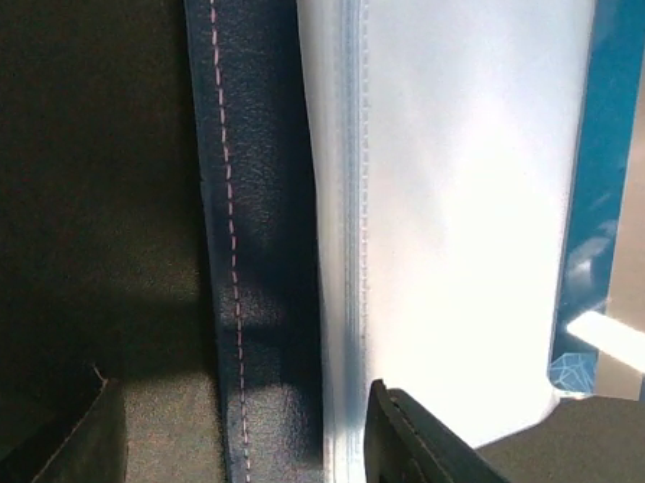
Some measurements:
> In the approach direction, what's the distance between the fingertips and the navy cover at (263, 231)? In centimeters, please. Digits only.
1.5
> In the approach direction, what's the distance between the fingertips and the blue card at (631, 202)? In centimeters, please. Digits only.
2.9
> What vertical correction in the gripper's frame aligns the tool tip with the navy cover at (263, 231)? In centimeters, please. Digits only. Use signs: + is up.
2.7
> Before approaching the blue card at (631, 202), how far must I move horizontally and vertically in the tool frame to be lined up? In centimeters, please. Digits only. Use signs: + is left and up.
[-7.5, 2.7]
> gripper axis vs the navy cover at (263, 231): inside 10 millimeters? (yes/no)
No.
